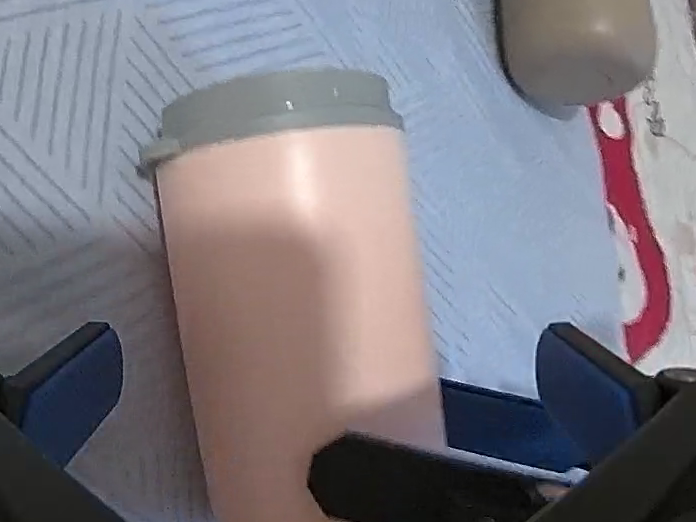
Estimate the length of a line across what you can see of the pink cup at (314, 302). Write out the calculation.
Physical size ≈ 5.6 cm
Opposite edges: (178, 324), (423, 286)
Apparent size = √((423 − 178)² + (324 − 286)²) = 248 px
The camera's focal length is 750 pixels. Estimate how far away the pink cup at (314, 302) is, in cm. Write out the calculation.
Depth = focal length × physical size ÷ apparent size = 750 × 5.6 ÷ 248 = 16.9 cm
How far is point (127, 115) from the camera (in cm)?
19.2
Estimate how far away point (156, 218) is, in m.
0.191
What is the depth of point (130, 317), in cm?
18.0
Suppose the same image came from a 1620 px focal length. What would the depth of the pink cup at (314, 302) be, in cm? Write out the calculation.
Depth = focal length × physical size ÷ apparent size = 1620 × 5.6 ÷ 248 = 36.6 cm
